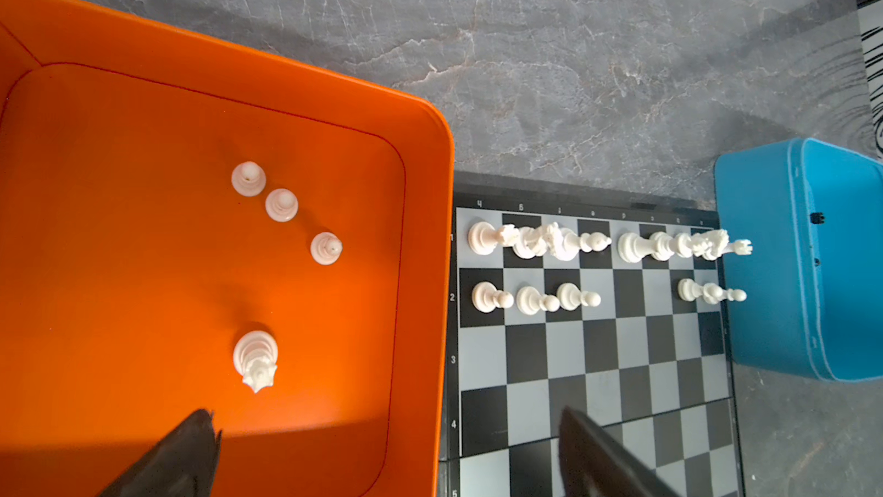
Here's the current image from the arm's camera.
Does the white queen at (255,357) lie on the left-hand or right-hand side of the gripper?
Left.
How far should the end effector advance along its axis to be level with the white queen at (255,357)?
4.6 cm.
